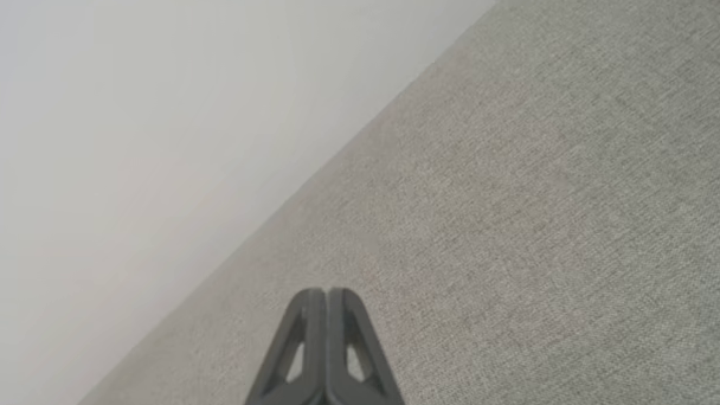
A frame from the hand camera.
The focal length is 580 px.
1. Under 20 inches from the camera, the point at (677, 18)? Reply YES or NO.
YES
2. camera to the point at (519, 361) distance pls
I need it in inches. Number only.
8.1
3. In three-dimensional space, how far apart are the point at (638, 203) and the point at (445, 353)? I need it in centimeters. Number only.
8.8
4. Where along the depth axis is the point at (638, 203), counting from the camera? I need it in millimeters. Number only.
208
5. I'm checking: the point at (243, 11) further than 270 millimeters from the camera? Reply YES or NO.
YES
